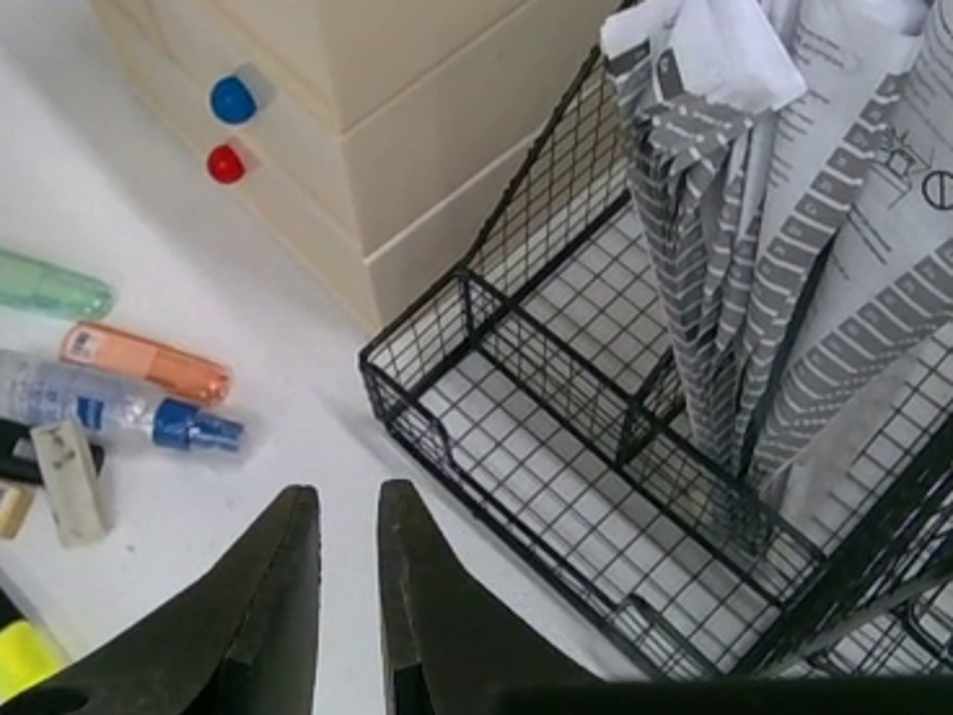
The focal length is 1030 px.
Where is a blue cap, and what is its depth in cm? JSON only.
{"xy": [182, 428], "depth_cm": 45.7}
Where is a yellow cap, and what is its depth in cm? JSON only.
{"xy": [14, 661], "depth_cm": 42.6}
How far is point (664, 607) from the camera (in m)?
0.422
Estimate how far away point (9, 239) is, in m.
0.538
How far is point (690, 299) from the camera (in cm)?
32.0
